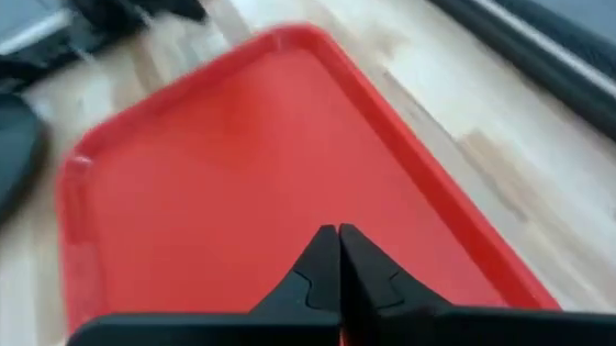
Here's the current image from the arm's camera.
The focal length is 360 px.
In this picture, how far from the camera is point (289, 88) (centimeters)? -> 39.8 centimeters
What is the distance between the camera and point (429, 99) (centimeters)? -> 34.6 centimeters
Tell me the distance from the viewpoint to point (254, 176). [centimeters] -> 35.5 centimeters
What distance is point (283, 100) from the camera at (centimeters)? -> 39.2 centimeters
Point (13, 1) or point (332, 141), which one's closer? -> point (332, 141)
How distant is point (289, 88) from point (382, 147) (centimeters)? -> 13.2 centimeters
